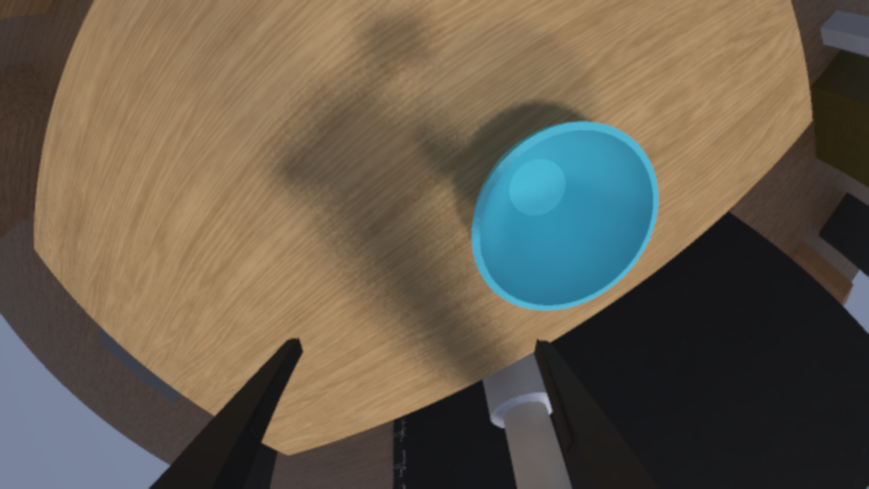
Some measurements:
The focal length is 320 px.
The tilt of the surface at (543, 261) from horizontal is 61°.
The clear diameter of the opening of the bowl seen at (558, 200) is 4.6 inches.
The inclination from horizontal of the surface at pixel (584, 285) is 75°.
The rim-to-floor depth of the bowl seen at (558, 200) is 2.6 inches.
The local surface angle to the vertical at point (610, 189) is 30°.
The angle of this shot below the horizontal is 60°.
